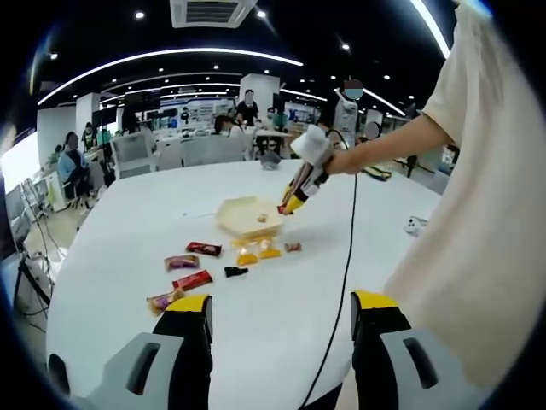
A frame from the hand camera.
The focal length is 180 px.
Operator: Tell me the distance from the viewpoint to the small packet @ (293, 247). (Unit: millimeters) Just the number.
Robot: 464
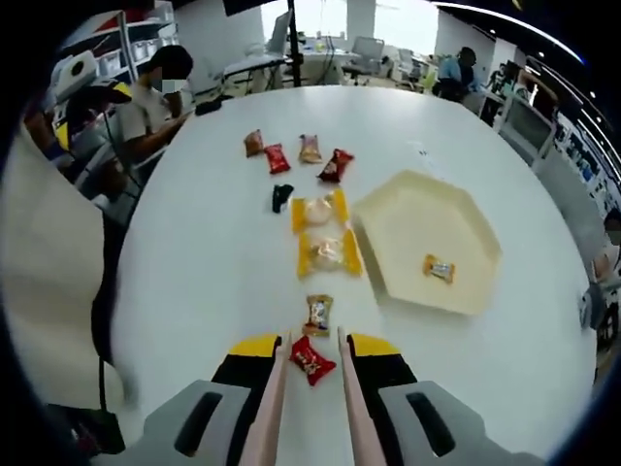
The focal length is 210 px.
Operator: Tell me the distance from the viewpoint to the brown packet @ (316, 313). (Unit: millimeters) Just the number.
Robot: 195
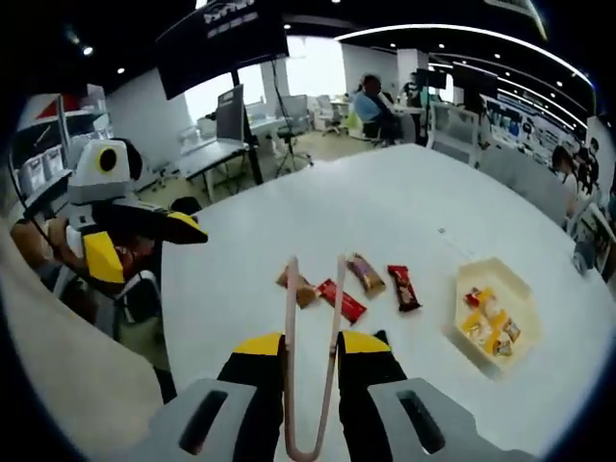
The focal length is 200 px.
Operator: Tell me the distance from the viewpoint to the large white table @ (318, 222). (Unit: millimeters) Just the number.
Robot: 458
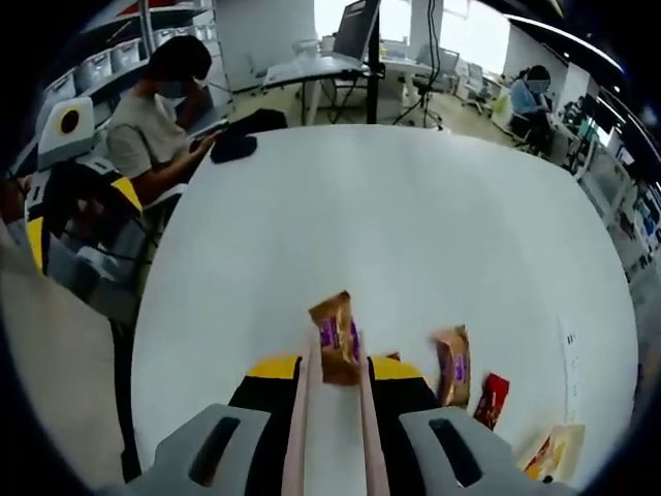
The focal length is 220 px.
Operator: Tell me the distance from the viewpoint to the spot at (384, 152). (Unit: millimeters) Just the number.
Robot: 343
